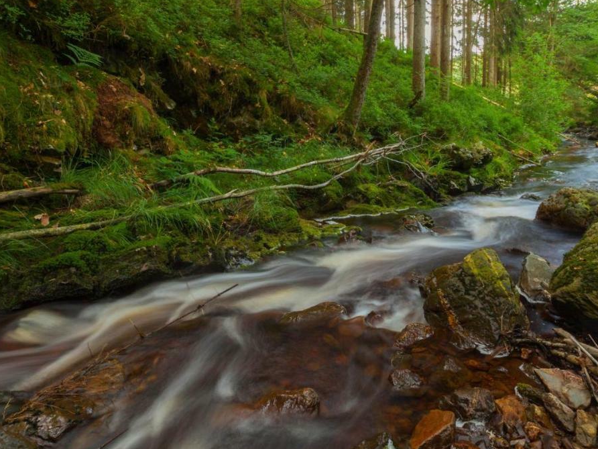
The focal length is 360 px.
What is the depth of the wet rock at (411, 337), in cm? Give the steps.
Endpoints: (393, 344), (431, 327)
True span ≈ 40.1 cm
Apparent span = sqrt((431 - 393)^2 + (344 - 327)^2) = 42 px
Depth = focal length * true span / apparent span = 360 * 40.1 / 42 = 343.7 cm
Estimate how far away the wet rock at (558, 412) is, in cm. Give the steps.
Endpoints: (541, 396), (575, 425)
True span ≈ 30.3 cm
Apparent span = sqrt((575 - 541)^2 + (425 - 396)^2) = 45 px
Depth = focal length * true span / apparent span = 360 * 30.3 / 45 = 242.4 cm
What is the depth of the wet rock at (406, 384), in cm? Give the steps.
Endpoints: (390, 382), (423, 382)
True span ≈ 27.0 cm
Apparent span = 423 - 390 = 33 px
Depth = focal length * true span / apparent span = 360 * 27.0 / 33 = 294.5 cm
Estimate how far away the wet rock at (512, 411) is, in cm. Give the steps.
Endpoints: (510, 394), (510, 427)
True span ≈ 23.0 cm
Apparent span = 427 - 394 = 33 px
Depth = focal length * true span / apparent span = 360 * 23.0 / 33 = 250.9 cm
